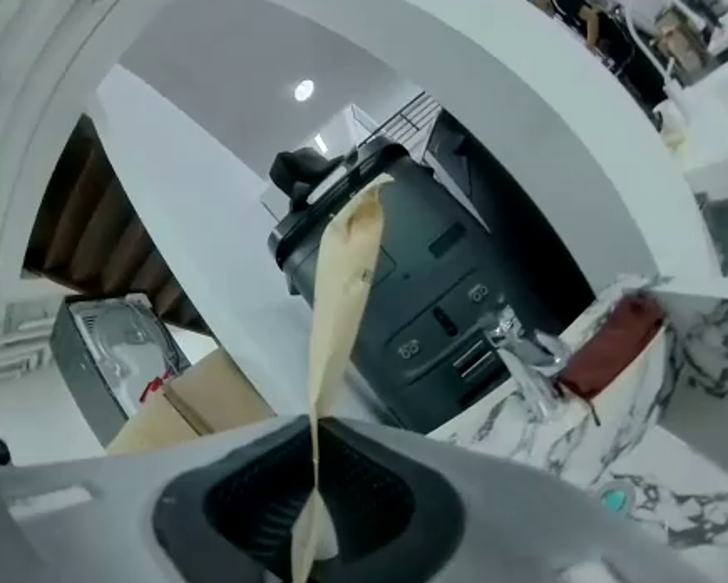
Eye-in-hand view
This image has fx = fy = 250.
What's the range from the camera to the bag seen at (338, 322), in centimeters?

10

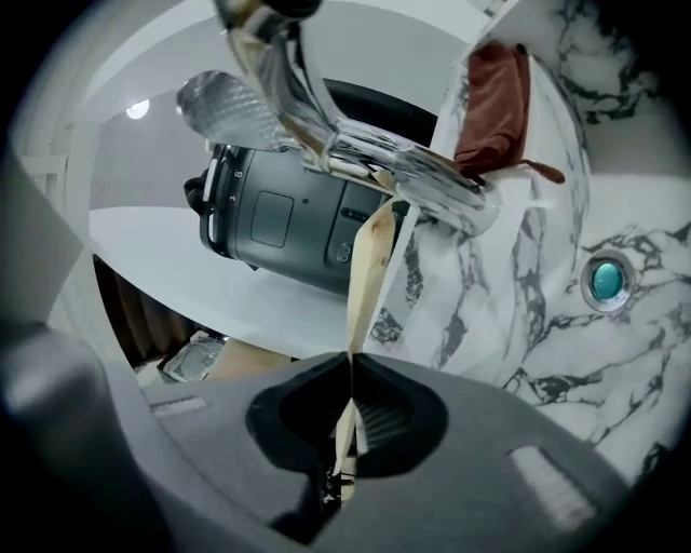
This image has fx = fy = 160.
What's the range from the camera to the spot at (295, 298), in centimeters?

73

